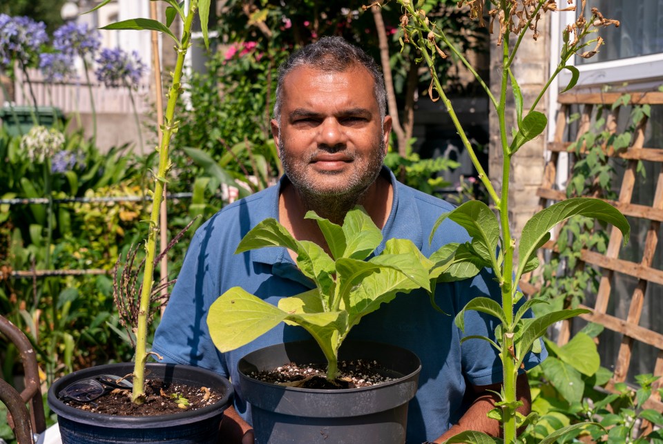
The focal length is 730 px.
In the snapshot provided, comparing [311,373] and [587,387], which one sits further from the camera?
[587,387]

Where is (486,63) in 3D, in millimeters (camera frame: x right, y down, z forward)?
(1242, -1267, 5809)

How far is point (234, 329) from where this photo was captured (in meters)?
1.10

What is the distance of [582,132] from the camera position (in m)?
3.14

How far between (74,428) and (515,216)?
2657mm

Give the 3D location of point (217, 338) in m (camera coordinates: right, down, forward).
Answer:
(-0.17, 0.18, 1.10)

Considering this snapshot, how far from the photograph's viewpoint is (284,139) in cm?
166

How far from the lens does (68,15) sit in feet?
58.9

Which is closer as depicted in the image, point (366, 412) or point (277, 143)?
point (366, 412)

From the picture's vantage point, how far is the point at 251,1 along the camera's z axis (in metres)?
4.80

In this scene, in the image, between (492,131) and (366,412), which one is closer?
(366,412)

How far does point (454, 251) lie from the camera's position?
1.30 meters

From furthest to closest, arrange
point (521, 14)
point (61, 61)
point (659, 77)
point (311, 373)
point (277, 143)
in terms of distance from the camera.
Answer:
1. point (61, 61)
2. point (659, 77)
3. point (277, 143)
4. point (311, 373)
5. point (521, 14)

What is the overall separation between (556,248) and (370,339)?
6.13 ft

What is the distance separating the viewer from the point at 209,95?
4887mm

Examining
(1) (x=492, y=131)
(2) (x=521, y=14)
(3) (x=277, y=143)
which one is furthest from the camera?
(1) (x=492, y=131)

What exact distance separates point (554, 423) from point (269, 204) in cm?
116

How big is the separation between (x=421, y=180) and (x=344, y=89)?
2.63 metres

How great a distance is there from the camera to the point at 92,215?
14.1 feet

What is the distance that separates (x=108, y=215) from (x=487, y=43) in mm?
2956

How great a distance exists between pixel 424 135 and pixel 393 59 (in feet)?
2.65

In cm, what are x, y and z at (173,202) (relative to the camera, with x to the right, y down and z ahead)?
(-95, -12, 437)

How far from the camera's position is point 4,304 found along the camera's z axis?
154 inches
